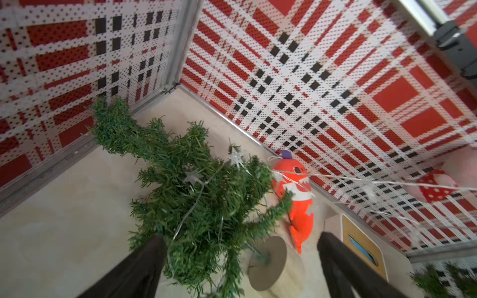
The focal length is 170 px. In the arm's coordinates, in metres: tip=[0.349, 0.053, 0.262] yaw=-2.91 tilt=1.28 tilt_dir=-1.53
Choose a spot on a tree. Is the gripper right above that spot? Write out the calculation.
Tree: at (204, 200)
Going straight down, the gripper lands at: (154, 288)
Error right in the image ≈ 0.011 m
Error up in the image ≈ 0.074 m
Image right, in the arm's axes = (cos(yaw), sin(yaw)) = (cos(-2.91), sin(-2.91)) = (-0.973, -0.230)
Image up, in the arm's axes = (-sin(yaw), cos(yaw)) = (0.230, -0.973)
Move = error right × image right + error up × image up = 0.011 × (-0.973, -0.230) + 0.074 × (0.230, -0.973) = (0.006, -0.075) m
Goal = tip + move = (0.349, 0.053) + (0.006, -0.075) = (0.355, -0.022) m
Length of the move = √(0.006² + (-0.075)²) = 0.075 m
Lined up (within 0.02 m)? 0.075 ≥ 0.02, so no
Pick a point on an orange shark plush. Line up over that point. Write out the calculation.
Orange shark plush: at (295, 182)
Going straight down, the gripper lands at: (154, 288)
Error right in the image ≈ 0.261 m
Error up in the image ≈ 0.207 m
Image right, in the arm's axes = (cos(yaw), sin(yaw)) = (cos(-2.91), sin(-2.91)) = (-0.973, -0.230)
Image up, in the arm's axes = (-sin(yaw), cos(yaw)) = (0.230, -0.973)
Move = error right × image right + error up × image up = 0.261 × (-0.973, -0.230) + 0.207 × (0.230, -0.973) = (-0.206, -0.261) m
Goal = tip + move = (0.349, 0.053) + (-0.206, -0.261) = (0.143, -0.208) m
Length of the move = √((-0.206)² + (-0.261)²) = 0.333 m
Lined up already (within 0.02 m)? 0.333 ≥ 0.02, so no
